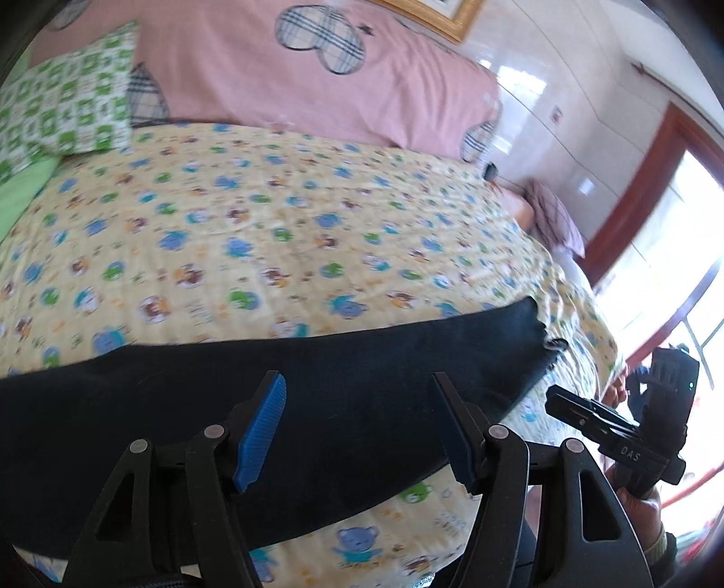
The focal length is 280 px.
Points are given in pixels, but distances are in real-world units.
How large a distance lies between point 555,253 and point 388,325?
1.472 metres

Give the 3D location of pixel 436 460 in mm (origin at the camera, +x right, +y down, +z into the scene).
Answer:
(63, 122, 187)

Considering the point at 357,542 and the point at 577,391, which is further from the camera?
the point at 577,391

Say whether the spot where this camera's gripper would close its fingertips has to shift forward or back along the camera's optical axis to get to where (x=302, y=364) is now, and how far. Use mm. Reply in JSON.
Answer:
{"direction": "forward", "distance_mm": 80}

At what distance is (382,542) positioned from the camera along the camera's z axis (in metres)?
0.149

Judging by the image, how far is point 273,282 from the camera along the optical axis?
0.920 feet

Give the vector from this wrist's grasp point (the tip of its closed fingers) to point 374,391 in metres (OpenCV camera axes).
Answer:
(0.015, 0.034, 0.082)

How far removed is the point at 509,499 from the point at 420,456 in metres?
0.159

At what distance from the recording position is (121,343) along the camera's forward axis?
0.567 feet

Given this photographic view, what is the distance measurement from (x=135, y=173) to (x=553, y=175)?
1903 mm

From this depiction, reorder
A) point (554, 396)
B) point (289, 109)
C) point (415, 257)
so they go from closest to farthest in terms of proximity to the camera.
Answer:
point (554, 396)
point (415, 257)
point (289, 109)

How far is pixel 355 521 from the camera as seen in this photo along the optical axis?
157 mm

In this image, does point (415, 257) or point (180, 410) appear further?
point (415, 257)

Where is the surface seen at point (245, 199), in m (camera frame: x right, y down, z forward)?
(-0.150, -0.144, 0.342)

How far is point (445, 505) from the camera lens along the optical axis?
0.558 ft

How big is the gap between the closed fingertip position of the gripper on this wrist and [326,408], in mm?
80

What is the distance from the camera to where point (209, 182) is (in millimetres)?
332

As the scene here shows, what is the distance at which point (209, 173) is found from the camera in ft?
1.117

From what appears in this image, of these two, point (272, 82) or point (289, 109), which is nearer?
point (272, 82)

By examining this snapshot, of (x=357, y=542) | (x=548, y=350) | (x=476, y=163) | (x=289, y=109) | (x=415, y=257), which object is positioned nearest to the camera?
(x=357, y=542)

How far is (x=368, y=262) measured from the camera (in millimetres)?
332

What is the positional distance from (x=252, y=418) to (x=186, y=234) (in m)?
0.273

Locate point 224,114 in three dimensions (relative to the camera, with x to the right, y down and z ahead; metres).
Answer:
(-0.245, -0.354, 0.388)

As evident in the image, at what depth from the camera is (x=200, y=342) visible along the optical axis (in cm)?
20.9

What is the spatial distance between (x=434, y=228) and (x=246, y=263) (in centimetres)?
31.2

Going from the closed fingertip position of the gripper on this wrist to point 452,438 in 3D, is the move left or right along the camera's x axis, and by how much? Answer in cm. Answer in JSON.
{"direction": "right", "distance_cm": 3.2}

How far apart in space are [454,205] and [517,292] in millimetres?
243
